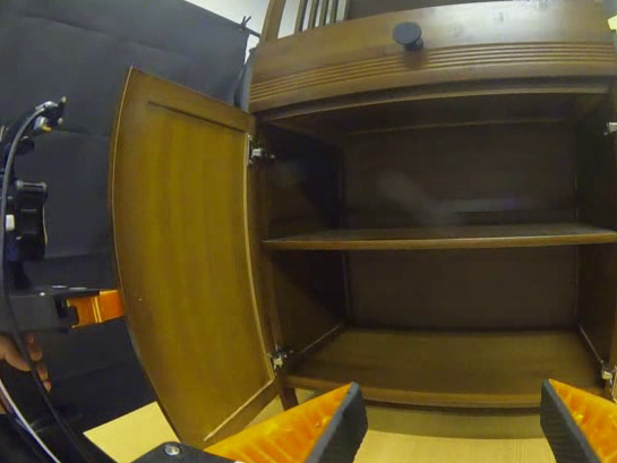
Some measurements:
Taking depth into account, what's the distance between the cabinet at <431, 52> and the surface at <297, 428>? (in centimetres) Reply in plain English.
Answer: Straight-line distance, the cabinet at <431, 52> to the surface at <297, 428>: 47.5 cm.
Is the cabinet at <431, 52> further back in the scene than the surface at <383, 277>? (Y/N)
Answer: N
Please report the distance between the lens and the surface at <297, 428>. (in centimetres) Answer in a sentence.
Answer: Seen from the camera, the surface at <297, 428> lies at a depth of 11.8 cm.
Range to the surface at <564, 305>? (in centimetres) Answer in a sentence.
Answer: The estimated depth of the surface at <564, 305> from the camera is 59.6 cm.
